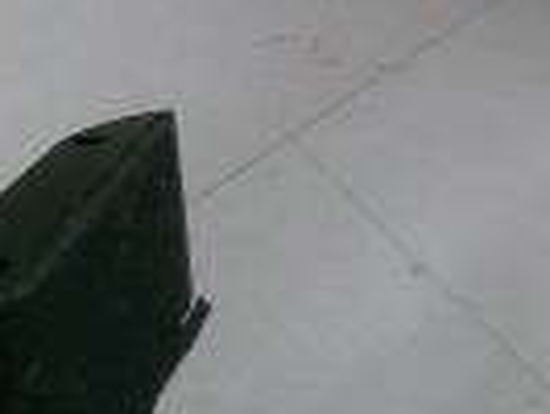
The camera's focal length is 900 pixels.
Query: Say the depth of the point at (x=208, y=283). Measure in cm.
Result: 18.3
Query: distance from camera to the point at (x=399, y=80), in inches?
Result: 8.2
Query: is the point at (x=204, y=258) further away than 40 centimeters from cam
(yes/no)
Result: No
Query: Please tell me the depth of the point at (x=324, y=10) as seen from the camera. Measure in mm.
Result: 221
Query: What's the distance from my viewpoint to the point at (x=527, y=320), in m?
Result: 0.171
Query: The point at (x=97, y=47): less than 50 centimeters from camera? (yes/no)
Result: Yes
